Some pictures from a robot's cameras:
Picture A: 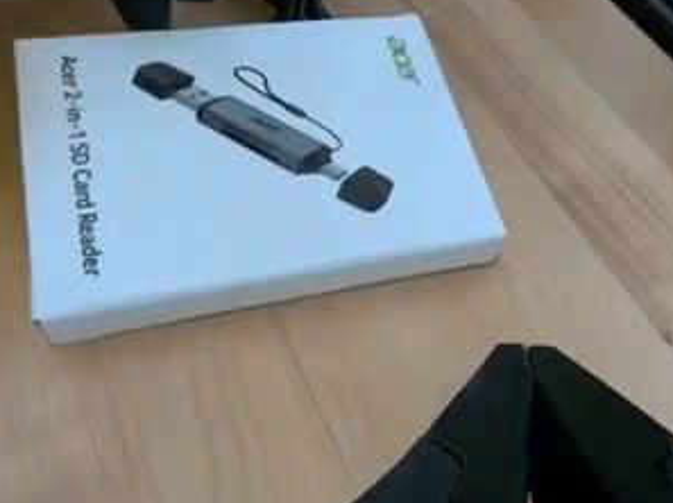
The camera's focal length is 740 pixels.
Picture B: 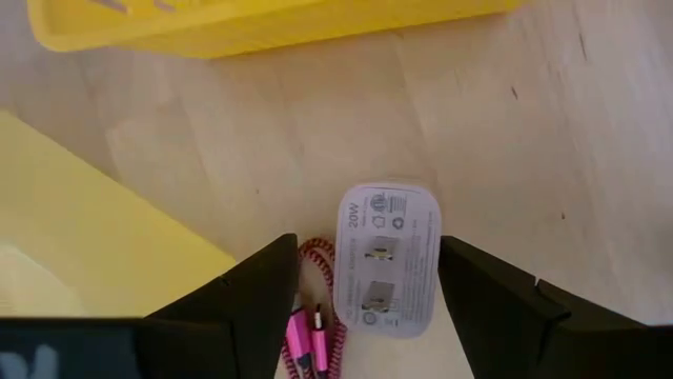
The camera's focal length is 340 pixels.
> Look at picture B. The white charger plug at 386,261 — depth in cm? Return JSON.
{"value_cm": 9.3}
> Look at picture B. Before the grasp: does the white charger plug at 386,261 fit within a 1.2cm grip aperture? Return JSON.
{"value": false}
